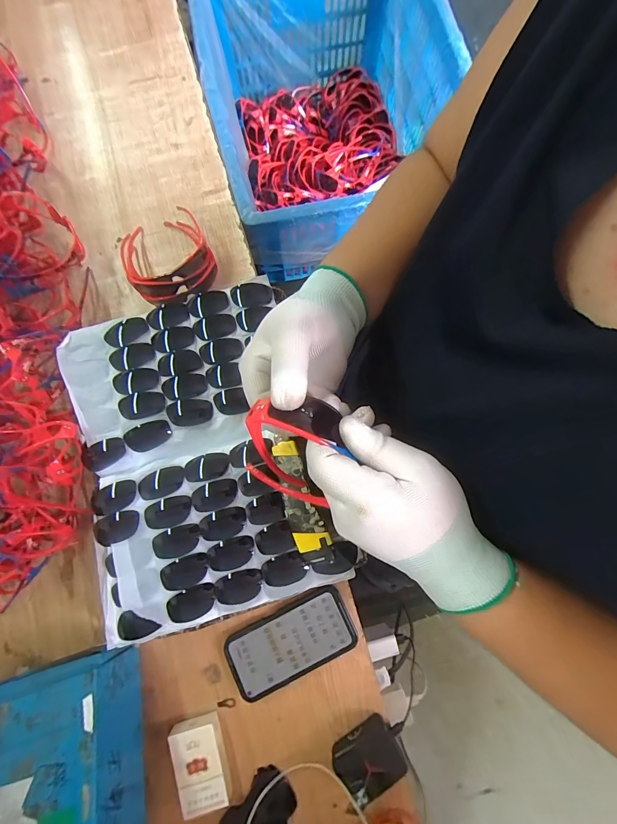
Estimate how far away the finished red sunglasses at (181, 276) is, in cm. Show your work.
Edge pixels: (127, 280), (207, 241)
Physical span across the view ~ 13.7 cm
Apparent span = sqrt((207 - 127)**2 + (280 - 241)**2) = 89 px
Focal length ~ 330 px
Depth = focal length * physical span / apparent span = 330 * 13.7 / 89 = 50.8 cm
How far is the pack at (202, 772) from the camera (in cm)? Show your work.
Edge pixels: (190, 718), (209, 813)
Physical span across the view ~ 11.8 cm
Apparent span = sqrt((209 - 190)**2 + (813 - 718)**2) = 97 px
Depth = focal length * physical span / apparent span = 330 * 11.8 / 97 = 40.1 cm
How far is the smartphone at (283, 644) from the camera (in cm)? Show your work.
Edge pixels: (232, 676), (349, 612)
Physical span across the view ~ 17.4 cm
Apparent span = sqrt((349 - 232)**2 + (676 - 612)**2) = 133 px
Depth = focal length * physical span / apparent span = 330 * 17.4 / 133 = 43.2 cm
